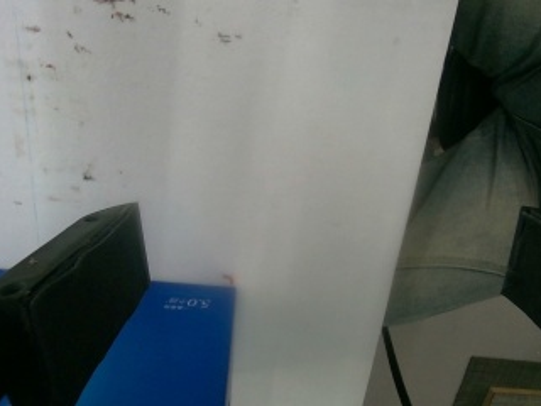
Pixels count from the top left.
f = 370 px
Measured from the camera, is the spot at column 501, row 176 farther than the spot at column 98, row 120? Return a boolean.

true

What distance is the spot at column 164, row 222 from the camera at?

0.297 meters

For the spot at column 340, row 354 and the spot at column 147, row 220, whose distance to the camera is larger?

the spot at column 340, row 354

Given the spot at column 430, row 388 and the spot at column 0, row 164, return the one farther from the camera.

the spot at column 430, row 388

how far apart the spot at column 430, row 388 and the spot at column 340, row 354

1.014 meters

